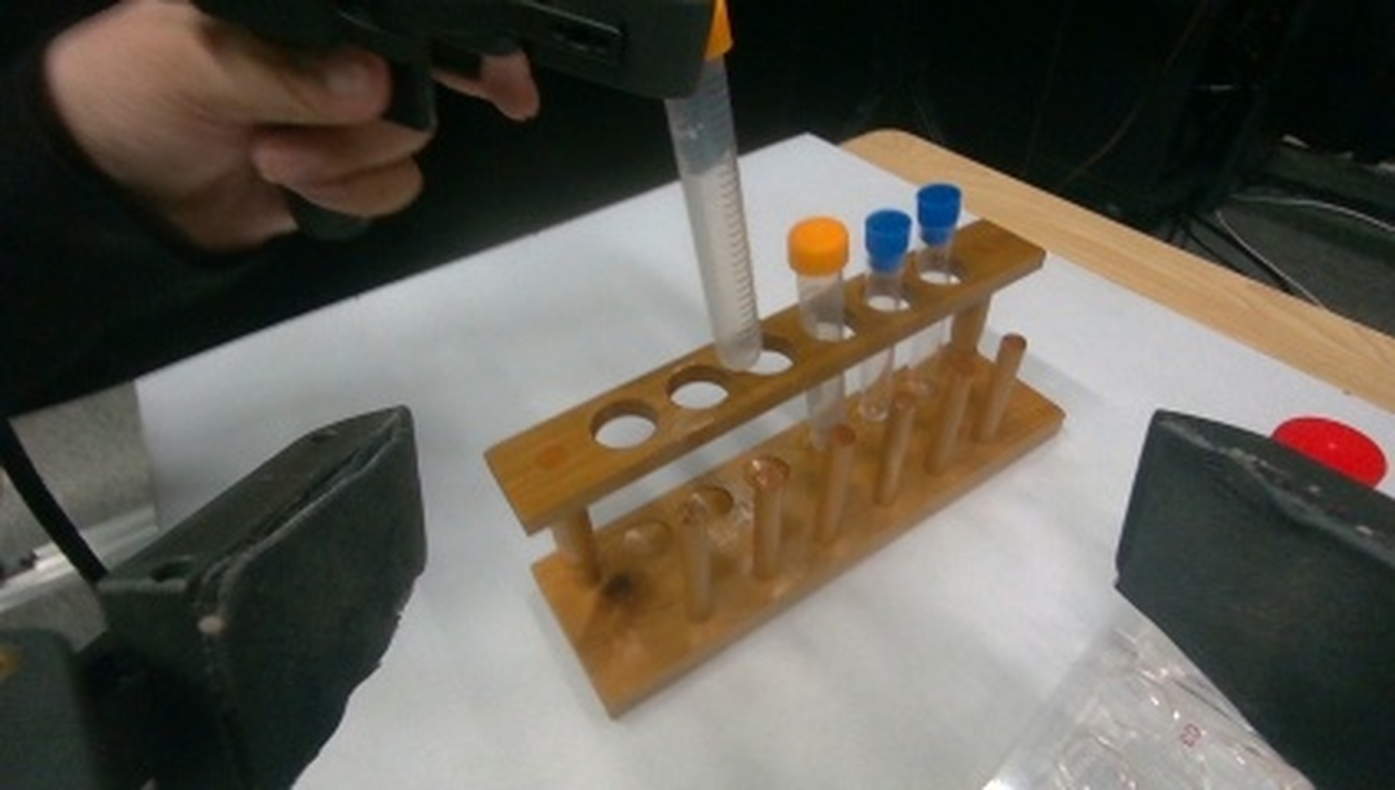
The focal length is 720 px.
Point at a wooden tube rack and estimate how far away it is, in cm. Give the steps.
Pixel: (659, 584)
Edge pixels: (541, 587), (1020, 347)
Span in the image = sqrt((1020 - 541)^2 + (587 - 347)^2) = 536 px
Physical span: about 20.9 cm
Depth = focal length * physical span / span in the image = 720 * 20.9 / 536 = 28.1 cm
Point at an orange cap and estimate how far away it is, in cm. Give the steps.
Pixel: (817, 235)
Edge pixels: (791, 246), (847, 246)
Span in the image = 847 - 791 = 56 px
Physical span: about 1.9 cm
Depth = focal length * physical span / span in the image = 720 * 1.9 / 56 = 24.4 cm
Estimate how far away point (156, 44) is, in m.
0.173
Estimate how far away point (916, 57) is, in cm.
144.8
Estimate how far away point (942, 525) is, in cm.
30.5
